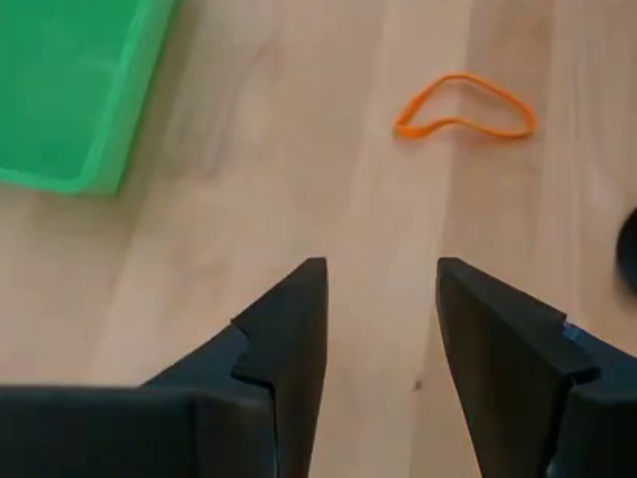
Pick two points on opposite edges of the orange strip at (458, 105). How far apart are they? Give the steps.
True size ≈ 6.5 cm
Edge pixels: (407, 105), (528, 105)
Size in the image = 528 − 407 = 121 px
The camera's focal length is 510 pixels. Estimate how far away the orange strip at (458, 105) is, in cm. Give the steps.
Distance = focal length × true size / size in the image = 510 × 6.5 / 121 = 27.4 cm
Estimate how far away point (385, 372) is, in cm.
22.4
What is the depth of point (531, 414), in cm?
6.9
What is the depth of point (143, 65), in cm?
21.6
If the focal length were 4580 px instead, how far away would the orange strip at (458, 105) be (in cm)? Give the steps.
Distance = focal length × true size / size in the image = 4580 × 6.5 / 121 = 246.0 cm
